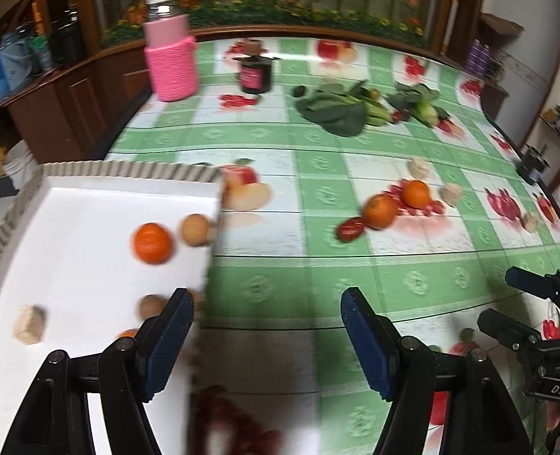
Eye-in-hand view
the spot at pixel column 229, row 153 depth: 28 centimetres.
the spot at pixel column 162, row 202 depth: 23 centimetres.
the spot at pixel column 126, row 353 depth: 6 centimetres.
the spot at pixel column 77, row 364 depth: 6 centimetres.
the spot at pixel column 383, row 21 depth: 94 centimetres.
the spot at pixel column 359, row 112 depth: 32 centimetres.
